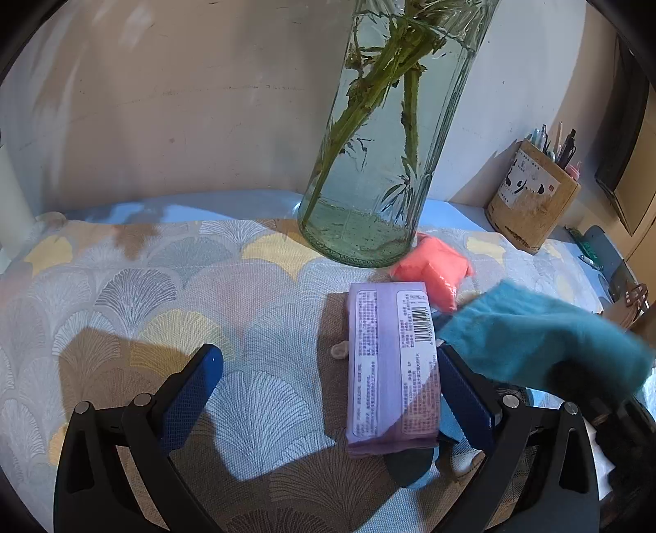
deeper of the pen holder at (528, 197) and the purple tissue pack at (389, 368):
The pen holder.
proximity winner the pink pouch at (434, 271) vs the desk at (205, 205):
The pink pouch.
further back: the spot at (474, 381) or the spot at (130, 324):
The spot at (130, 324).
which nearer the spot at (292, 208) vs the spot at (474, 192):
The spot at (292, 208).
